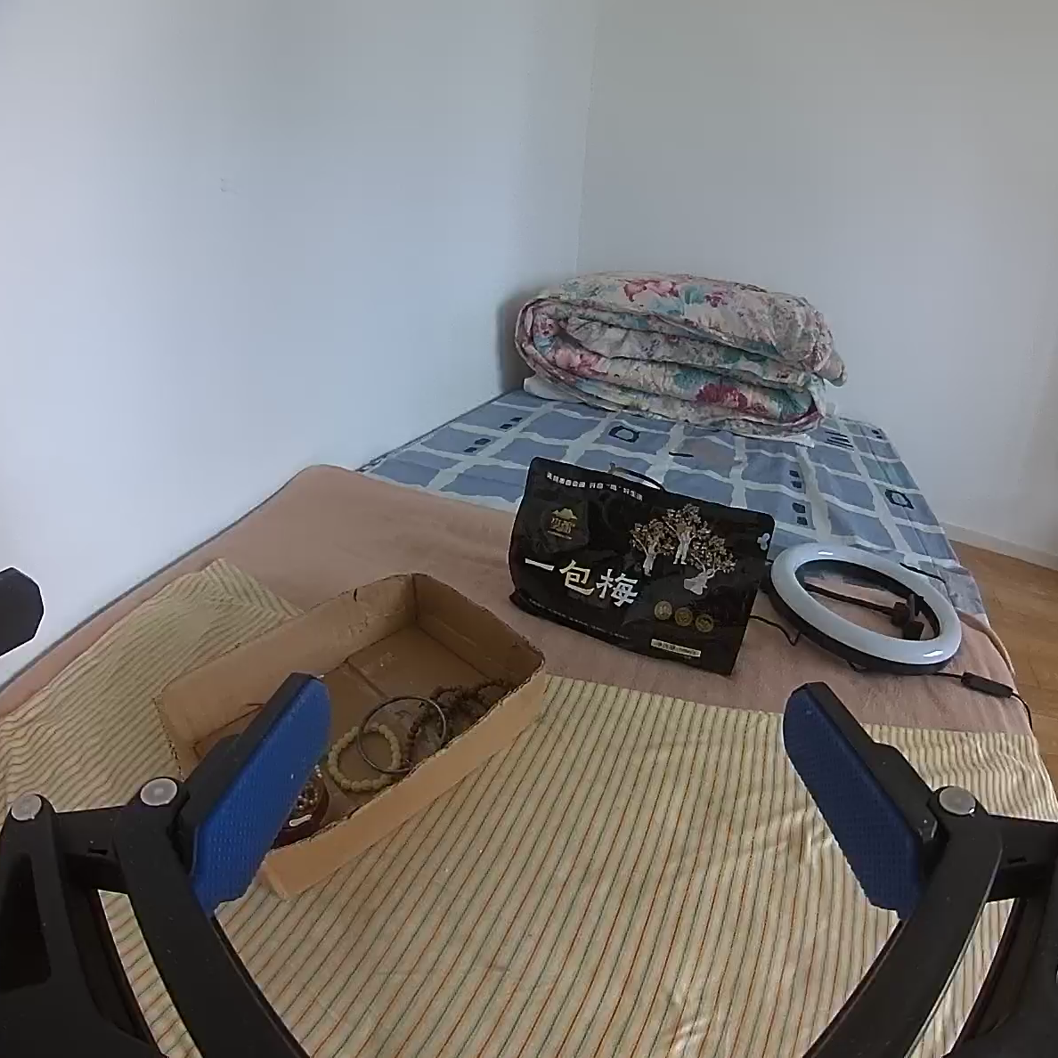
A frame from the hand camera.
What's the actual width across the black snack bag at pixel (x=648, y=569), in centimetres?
15.1 cm

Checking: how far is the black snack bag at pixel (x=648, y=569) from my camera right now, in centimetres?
48.9 cm

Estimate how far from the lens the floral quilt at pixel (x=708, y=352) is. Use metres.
1.127 m

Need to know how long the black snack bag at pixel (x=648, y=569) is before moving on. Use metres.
0.232 m

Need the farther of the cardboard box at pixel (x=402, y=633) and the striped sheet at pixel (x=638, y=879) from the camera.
the cardboard box

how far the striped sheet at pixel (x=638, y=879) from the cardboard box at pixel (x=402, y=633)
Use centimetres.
29.9 cm

